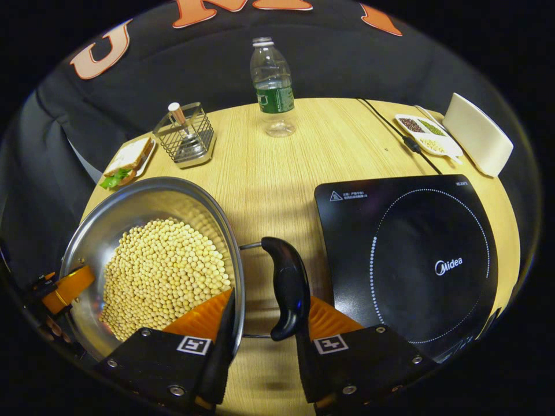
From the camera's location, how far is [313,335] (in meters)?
0.073

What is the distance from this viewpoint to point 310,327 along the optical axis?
8.0 cm

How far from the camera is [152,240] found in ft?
0.644

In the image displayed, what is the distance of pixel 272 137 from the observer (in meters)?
0.323

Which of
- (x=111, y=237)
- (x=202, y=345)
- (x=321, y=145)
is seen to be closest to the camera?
(x=202, y=345)

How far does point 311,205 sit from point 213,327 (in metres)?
0.192

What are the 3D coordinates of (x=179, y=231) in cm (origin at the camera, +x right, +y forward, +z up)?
(-11.4, 20.0, -3.0)

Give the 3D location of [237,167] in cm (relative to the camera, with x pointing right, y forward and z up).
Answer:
(-6.1, 29.0, 7.3)

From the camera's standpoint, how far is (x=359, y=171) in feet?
0.856

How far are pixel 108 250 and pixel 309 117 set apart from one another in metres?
0.451

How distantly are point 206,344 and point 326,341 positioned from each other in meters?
0.055

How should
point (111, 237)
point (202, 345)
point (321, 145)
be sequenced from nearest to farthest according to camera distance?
point (202, 345) → point (111, 237) → point (321, 145)

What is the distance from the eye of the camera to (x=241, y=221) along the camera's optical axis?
0.767ft

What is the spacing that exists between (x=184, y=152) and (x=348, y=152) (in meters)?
0.276

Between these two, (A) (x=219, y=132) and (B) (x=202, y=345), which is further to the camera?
(A) (x=219, y=132)

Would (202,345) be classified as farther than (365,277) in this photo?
No

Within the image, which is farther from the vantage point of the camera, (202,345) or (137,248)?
(137,248)

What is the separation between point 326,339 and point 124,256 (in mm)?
261

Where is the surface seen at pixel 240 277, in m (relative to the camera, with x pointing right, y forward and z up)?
(-0.022, 0.108, -0.048)

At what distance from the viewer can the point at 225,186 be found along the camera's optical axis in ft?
0.885

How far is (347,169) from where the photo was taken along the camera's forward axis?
26.6 centimetres

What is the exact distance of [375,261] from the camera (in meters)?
0.151

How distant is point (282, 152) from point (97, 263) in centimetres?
35.0
